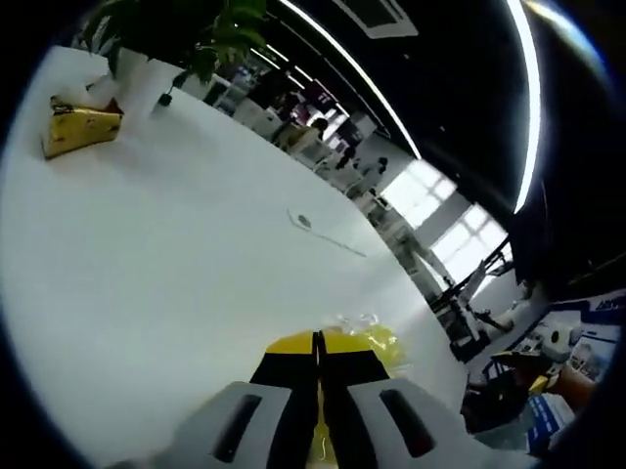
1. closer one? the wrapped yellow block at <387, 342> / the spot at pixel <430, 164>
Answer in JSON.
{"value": "wrapped yellow block at <387, 342>"}
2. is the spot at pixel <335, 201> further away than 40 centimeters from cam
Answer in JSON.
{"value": true}
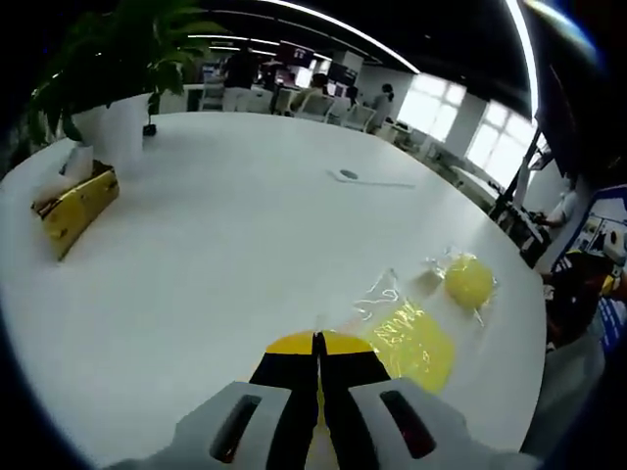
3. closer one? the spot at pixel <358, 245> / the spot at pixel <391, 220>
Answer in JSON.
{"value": "spot at pixel <358, 245>"}
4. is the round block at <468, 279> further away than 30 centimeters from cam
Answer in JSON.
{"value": false}
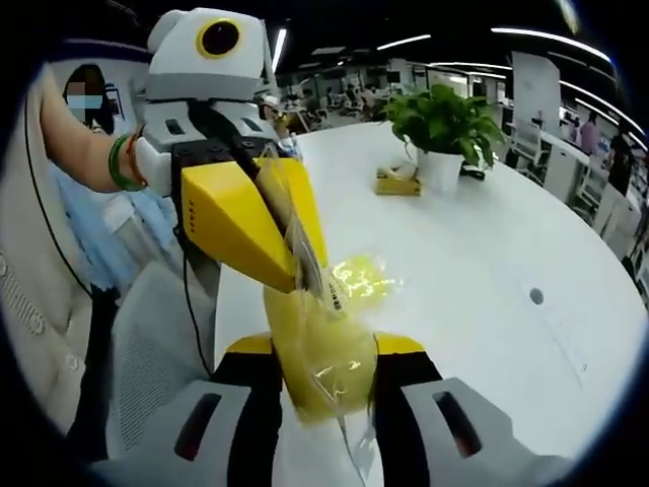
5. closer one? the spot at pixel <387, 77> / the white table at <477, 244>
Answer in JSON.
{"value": "white table at <477, 244>"}
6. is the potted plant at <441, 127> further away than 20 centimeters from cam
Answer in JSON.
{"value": true}
